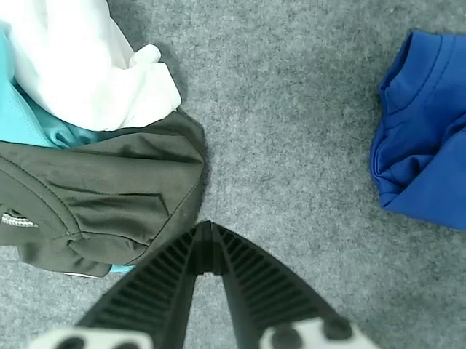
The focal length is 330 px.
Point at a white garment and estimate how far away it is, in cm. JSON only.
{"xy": [80, 69], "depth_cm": 19.9}
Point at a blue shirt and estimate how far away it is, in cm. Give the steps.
Location: (418, 152)
Endpoints: (417, 31), (417, 218)
Size in the image = 218 − 31 = 187 px
Physical size ≈ 11.9 cm
Distance from the camera = focal length × physical size ÷ size in the image = 330 × 11.9 ÷ 187 = 21.0 cm
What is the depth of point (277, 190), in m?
0.245
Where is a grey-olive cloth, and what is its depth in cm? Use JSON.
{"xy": [86, 209], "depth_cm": 20.3}
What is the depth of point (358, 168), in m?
0.241
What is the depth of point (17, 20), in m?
0.196
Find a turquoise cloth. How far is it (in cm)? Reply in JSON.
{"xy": [26, 123], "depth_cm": 19.0}
